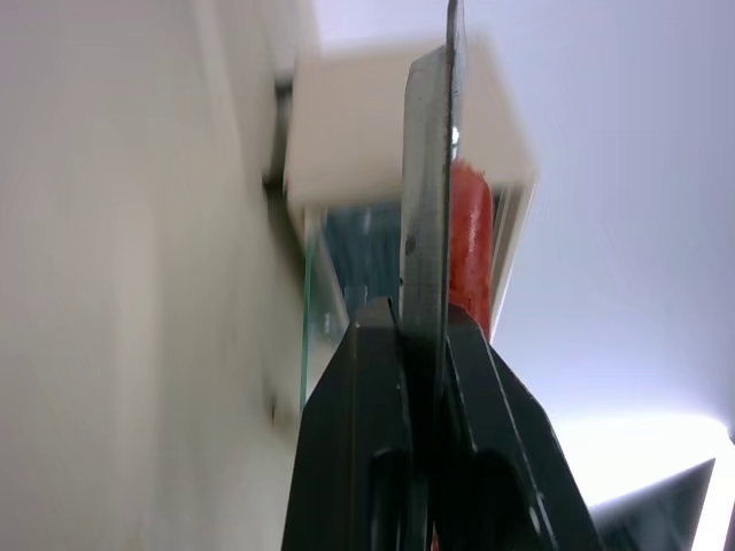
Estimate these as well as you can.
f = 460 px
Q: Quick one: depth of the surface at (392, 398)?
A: Depth: 5.9 centimetres.
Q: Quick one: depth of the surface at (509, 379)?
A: Depth: 6.4 centimetres.
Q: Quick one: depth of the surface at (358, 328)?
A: Depth: 7.2 centimetres.
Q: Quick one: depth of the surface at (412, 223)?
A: Depth: 6.9 centimetres.
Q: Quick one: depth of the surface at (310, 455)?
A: Depth: 5.8 centimetres.
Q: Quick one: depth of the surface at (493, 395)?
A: Depth: 5.9 centimetres.
